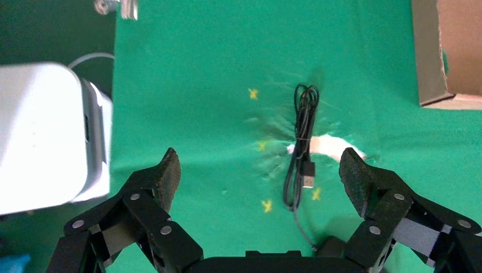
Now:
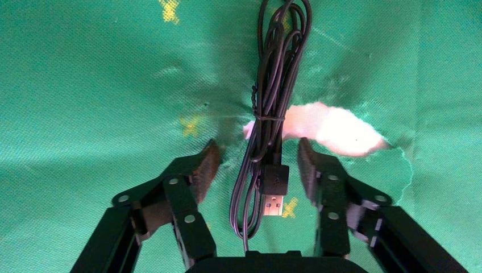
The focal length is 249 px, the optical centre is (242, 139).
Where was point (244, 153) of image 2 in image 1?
[289, 160]
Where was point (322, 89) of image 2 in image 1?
[327, 128]
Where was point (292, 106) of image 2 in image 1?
[313, 136]
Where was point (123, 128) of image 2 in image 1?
[229, 147]
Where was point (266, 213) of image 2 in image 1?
[303, 188]
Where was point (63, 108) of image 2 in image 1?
[202, 136]
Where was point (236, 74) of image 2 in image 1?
[284, 121]
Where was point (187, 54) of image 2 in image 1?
[261, 112]
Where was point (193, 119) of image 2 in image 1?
[264, 142]
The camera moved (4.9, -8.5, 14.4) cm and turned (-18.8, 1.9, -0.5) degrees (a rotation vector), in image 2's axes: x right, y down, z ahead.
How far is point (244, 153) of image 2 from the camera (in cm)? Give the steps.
In image 1: (289, 160)
Lens distortion: small
Corrected for the turn = (289, 160) rotated by (18.8, -1.9, 0.5) degrees = (282, 78)
Disparity in y = 78 − 153 = -75 px
Pixels from centre = 78 − 139 = -61 px
Depth = (focal length × move down − pixels from centre × move ahead) / disparity = (249 × (-8.5) − (-61) × 14.4) / (-75) = (-2116.5 − (-878.4)) / (-75) = -1238.1 / (-75) = 16.5 cm
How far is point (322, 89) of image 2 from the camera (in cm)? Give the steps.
In image 1: (327, 128)
Lens distortion: small
Corrected for the turn = (327, 128) rotated by (18.8, -1.9, 0.5) degrees = (324, 43)
Disparity in y = 43 − 89 = -46 px
Pixels from centre = 43 − 139 = -96 px
Depth = (focal length × move down − pixels from centre × move ahead) / disparity = (249 × (-8.5) − (-96) × 14.4) / (-46) = (-2116.5 − (-1382.4)) / (-46) = -734.1 / (-46) = 16.0 cm
